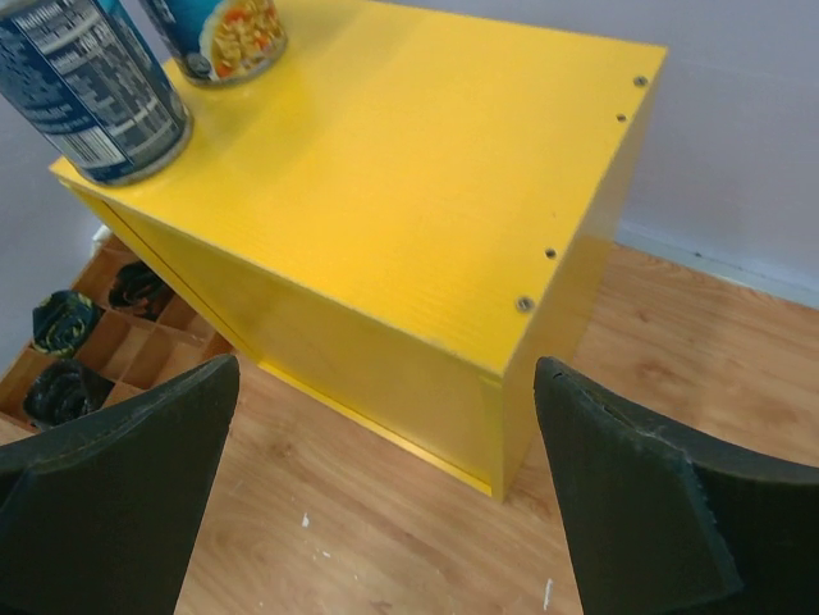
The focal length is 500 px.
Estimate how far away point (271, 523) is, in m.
0.537
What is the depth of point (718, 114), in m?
0.478
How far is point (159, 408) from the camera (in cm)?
10.3
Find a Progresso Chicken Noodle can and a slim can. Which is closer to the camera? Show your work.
Progresso Chicken Noodle can: pixel (225, 41), depth ≈ 33.0 cm
Slim can: pixel (81, 73), depth ≈ 26.1 cm
Compare the depths: 26.1 < 33.0
Answer: slim can
